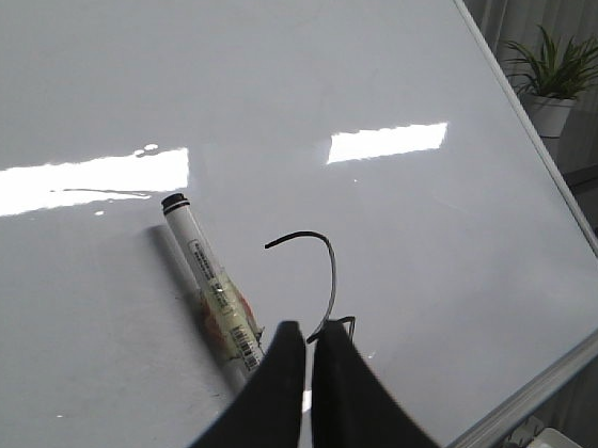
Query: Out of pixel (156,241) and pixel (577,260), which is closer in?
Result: pixel (156,241)
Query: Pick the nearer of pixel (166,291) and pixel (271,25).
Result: pixel (166,291)
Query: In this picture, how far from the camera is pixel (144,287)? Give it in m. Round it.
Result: roughly 0.29 metres
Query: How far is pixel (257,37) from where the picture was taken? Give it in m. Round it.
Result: roughly 0.41 metres
